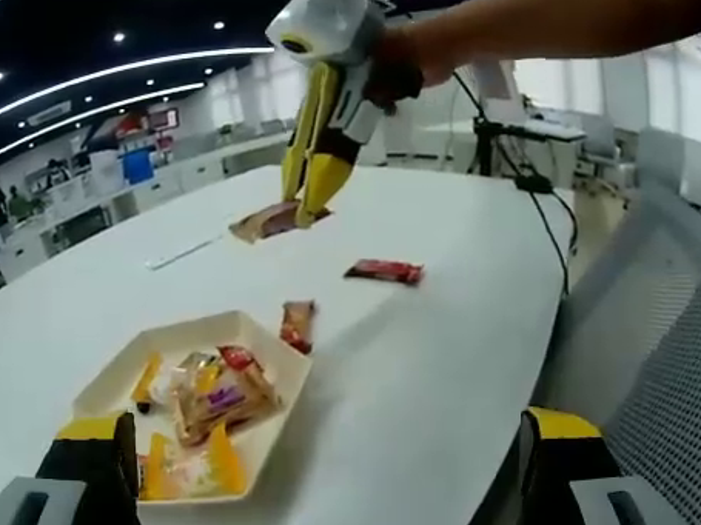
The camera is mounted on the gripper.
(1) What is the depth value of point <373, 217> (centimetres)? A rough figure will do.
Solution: 60 centimetres
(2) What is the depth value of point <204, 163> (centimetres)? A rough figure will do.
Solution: 242 centimetres
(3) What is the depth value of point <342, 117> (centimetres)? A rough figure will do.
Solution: 23 centimetres
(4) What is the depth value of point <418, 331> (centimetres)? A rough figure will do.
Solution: 31 centimetres
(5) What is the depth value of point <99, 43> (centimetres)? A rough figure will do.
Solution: 264 centimetres
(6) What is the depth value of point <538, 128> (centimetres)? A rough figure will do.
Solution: 78 centimetres
